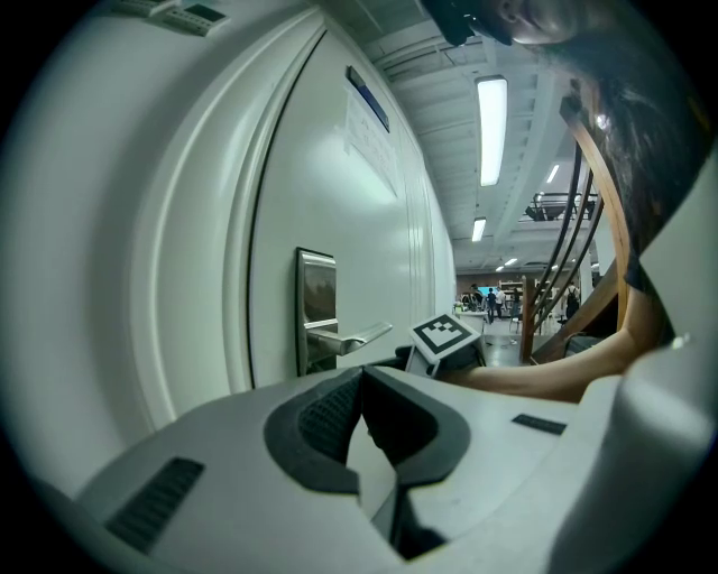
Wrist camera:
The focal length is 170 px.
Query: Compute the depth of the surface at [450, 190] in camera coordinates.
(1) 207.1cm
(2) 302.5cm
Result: (1) 207.1cm
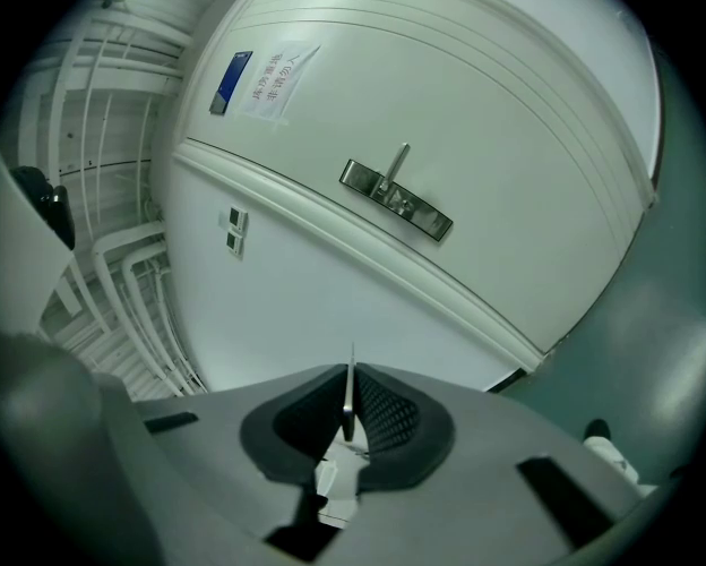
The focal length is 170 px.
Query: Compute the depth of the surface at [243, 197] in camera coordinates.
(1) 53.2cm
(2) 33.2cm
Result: (1) 53.2cm
